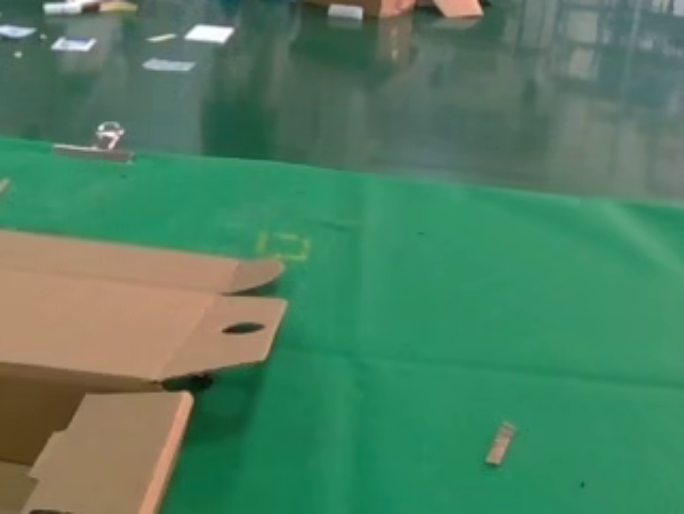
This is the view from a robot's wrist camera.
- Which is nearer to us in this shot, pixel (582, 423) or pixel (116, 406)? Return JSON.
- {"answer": "pixel (116, 406)"}
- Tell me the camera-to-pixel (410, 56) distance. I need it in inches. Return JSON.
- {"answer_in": 141.0}
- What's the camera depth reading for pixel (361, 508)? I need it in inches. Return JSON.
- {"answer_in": 16.3}
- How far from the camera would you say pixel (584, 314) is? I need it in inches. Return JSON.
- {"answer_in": 22.8}
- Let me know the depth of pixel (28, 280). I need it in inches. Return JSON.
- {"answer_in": 21.2}
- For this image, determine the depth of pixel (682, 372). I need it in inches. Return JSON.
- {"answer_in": 21.0}
